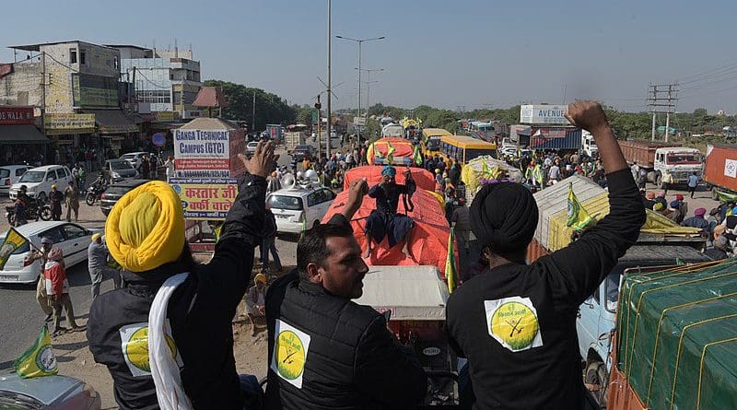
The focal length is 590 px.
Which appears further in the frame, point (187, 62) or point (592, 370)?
point (187, 62)

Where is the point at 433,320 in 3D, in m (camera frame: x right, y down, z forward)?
(0.62, 1.09, 5.62)

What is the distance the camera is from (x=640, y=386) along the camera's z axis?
4.57 metres

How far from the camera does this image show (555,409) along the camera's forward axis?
7.46ft

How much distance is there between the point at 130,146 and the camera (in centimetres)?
4653

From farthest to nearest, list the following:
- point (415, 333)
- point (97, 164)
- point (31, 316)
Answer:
point (97, 164) → point (31, 316) → point (415, 333)

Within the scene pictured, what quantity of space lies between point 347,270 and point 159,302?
2.47 feet

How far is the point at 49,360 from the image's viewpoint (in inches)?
209

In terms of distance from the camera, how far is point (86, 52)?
144 feet

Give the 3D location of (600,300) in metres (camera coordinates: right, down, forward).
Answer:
(2.77, 1.15, 7.10)

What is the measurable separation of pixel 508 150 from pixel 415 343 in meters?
35.8

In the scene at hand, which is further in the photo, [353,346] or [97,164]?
[97,164]

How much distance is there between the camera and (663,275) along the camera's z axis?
16.0ft

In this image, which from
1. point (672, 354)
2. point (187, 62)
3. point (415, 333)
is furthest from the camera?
point (187, 62)

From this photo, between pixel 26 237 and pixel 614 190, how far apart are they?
41.9ft

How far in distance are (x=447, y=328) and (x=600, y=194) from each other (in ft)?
34.2

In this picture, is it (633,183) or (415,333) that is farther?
(415,333)

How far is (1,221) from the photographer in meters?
19.4

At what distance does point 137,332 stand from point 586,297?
1.76 m

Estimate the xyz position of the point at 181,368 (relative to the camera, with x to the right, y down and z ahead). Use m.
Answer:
(-0.71, 0.62, 2.27)

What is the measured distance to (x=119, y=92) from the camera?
46.5 meters

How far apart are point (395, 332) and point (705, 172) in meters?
27.4

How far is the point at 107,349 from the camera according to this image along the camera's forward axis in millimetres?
2342
